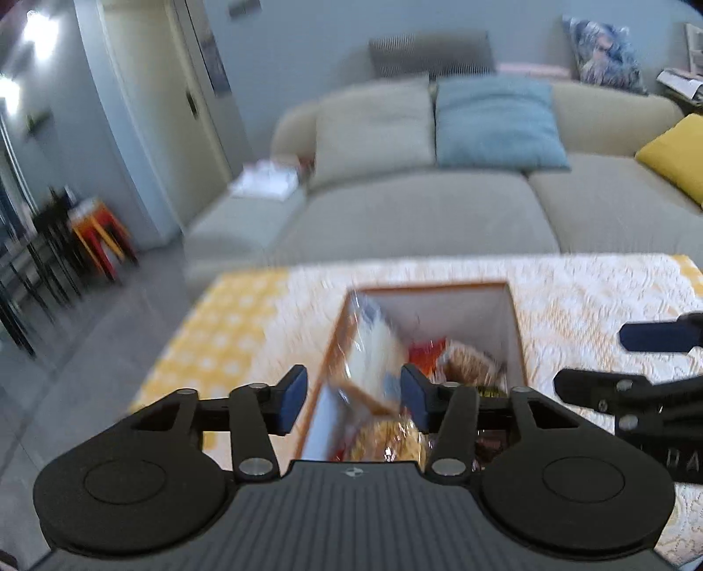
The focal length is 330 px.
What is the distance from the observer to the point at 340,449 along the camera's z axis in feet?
1.17

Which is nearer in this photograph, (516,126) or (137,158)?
(516,126)

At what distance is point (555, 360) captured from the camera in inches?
15.63

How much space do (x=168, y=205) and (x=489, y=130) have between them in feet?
7.25

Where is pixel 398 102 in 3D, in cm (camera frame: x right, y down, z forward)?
(16.1, -66.6, 100.2)

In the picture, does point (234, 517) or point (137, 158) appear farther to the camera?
point (137, 158)

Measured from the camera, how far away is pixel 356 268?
678mm

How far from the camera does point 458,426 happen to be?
7.6 centimetres

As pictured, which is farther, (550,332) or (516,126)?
(516,126)

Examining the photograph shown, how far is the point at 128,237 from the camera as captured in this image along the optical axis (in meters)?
2.16

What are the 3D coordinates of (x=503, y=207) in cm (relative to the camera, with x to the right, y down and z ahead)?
(37.4, -21.2, 73.5)

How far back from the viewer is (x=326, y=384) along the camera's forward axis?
352 millimetres

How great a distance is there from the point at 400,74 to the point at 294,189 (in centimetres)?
64.7

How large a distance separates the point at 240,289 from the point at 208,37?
2609mm

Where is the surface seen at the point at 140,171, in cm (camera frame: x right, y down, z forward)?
(-150.4, -86.8, 185.4)

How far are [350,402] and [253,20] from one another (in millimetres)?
1665

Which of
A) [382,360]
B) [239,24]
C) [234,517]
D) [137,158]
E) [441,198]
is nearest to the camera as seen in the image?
[234,517]

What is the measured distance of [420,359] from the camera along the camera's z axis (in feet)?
1.48

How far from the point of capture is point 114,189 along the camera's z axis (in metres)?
1.89

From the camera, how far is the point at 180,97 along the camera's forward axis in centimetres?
214.0

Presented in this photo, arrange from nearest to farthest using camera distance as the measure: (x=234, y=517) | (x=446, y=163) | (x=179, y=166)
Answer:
(x=234, y=517) → (x=446, y=163) → (x=179, y=166)

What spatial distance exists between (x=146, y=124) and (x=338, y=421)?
8.311ft

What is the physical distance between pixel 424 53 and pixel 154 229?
208.4cm
